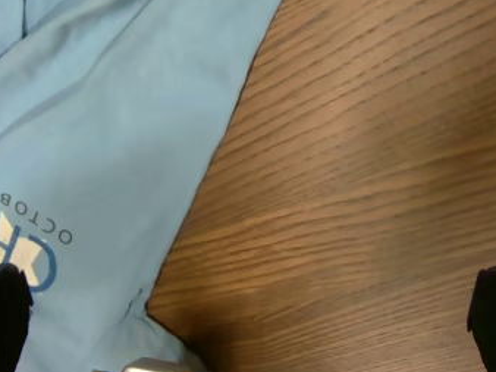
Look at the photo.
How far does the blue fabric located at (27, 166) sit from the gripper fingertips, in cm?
40.0 centimetres.
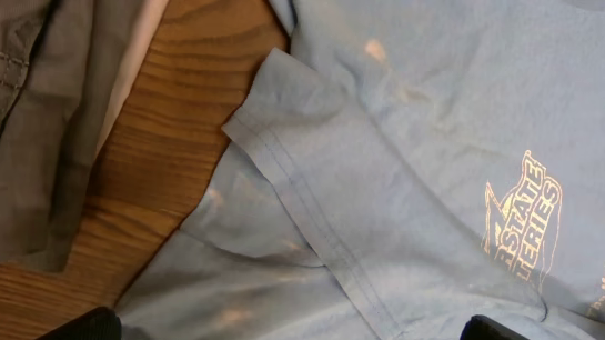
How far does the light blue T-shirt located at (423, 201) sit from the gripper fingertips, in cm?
15.0 centimetres.
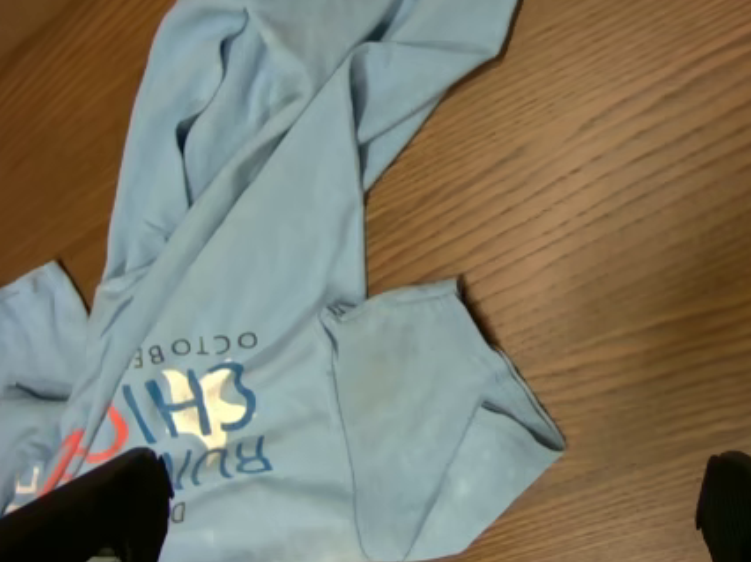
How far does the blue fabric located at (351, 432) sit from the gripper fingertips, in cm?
31.3 centimetres.
